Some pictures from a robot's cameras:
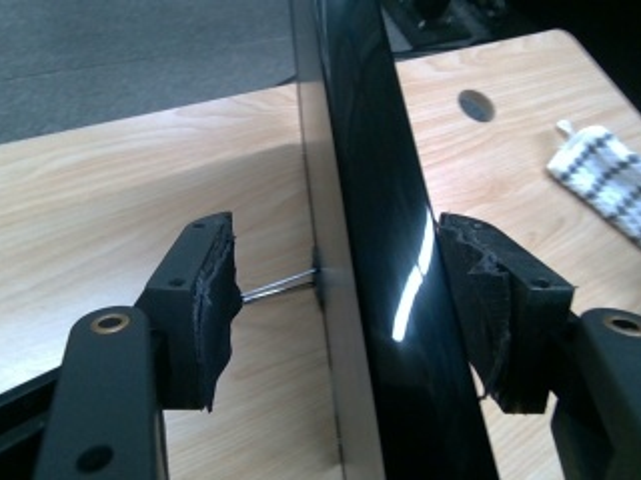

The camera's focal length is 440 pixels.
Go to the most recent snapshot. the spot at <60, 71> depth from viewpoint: 112.4 cm
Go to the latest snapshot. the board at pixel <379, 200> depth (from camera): 8.3 cm
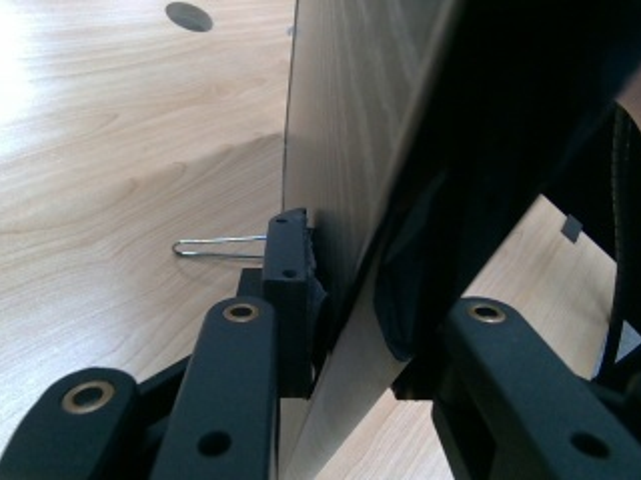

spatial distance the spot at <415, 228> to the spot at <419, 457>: 26.7 cm
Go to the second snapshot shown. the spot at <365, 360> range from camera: 8.2 cm
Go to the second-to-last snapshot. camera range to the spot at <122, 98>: 114.8 cm
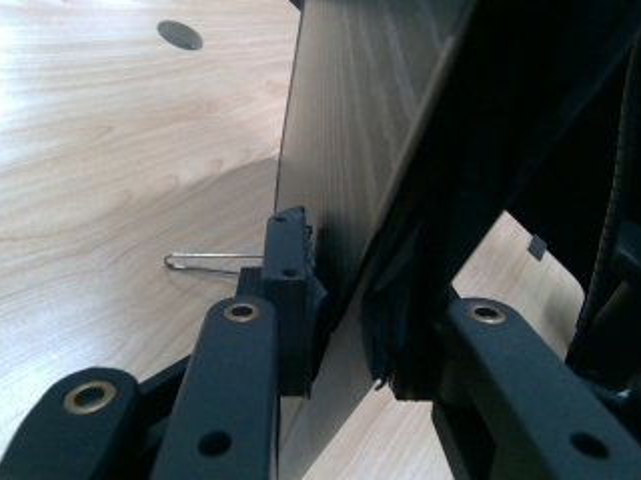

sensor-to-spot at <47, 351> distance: 22.3 cm
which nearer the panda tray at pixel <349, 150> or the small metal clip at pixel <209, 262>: The panda tray
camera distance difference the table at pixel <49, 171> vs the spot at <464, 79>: 23.6 cm
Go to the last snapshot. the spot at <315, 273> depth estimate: 11.1 cm
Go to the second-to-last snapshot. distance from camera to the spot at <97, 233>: 26.5 cm
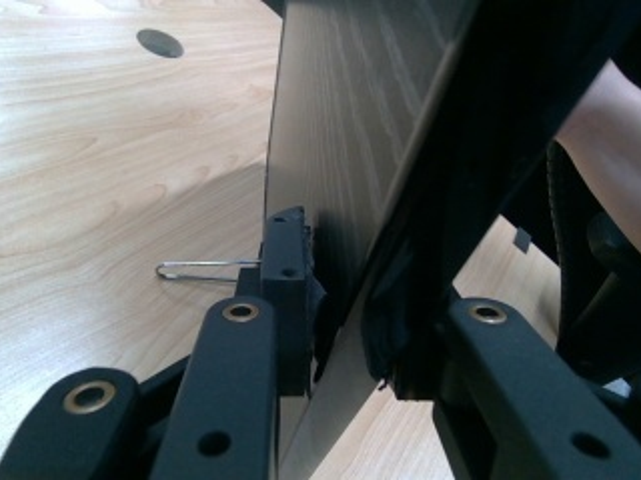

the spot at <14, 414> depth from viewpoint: 20.1 cm
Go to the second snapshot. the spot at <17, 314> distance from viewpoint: 22.0 cm
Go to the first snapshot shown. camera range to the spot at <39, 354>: 28.7 cm
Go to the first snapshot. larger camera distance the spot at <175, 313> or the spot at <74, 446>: The spot at <175, 313>
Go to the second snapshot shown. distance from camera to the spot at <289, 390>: 8.6 cm
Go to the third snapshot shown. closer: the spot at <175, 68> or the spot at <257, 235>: The spot at <257, 235>
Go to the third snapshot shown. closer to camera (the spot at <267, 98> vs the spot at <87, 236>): The spot at <87, 236>
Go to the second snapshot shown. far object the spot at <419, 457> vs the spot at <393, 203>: The spot at <419, 457>
